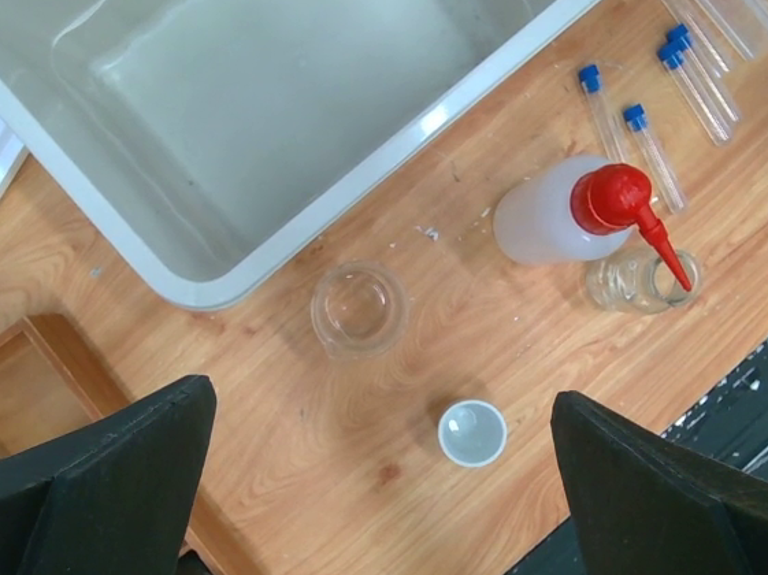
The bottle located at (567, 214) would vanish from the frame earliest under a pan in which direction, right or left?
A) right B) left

B

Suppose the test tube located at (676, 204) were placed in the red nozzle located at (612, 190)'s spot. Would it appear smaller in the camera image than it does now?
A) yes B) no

B

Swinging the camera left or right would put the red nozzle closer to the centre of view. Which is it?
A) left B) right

B

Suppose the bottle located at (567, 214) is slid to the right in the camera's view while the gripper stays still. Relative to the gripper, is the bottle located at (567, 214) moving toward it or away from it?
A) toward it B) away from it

B

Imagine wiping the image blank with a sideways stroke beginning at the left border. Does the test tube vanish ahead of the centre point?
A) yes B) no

B

